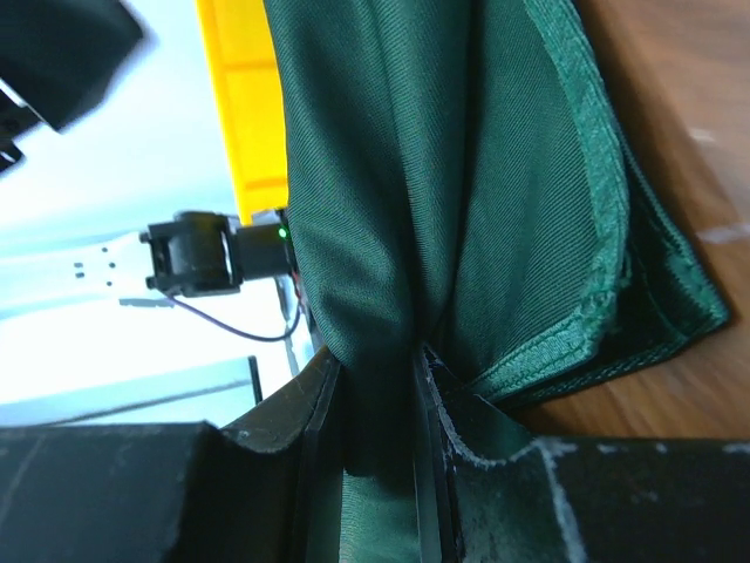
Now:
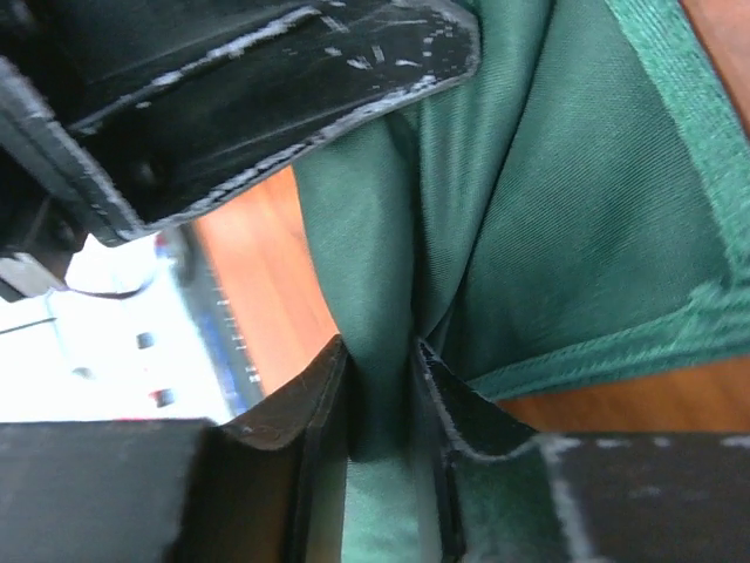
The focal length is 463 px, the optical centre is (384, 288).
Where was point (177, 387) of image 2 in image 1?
hidden
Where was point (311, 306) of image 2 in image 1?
hidden
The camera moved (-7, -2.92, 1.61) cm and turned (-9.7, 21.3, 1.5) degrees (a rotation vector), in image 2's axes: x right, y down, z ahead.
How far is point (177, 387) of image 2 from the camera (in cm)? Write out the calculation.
Same point in image 1: hidden, so can't triangulate
Depth ~ 61.6 cm
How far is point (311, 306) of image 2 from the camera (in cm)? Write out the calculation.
Same point in image 1: hidden, so can't triangulate
Depth ~ 22.8 cm
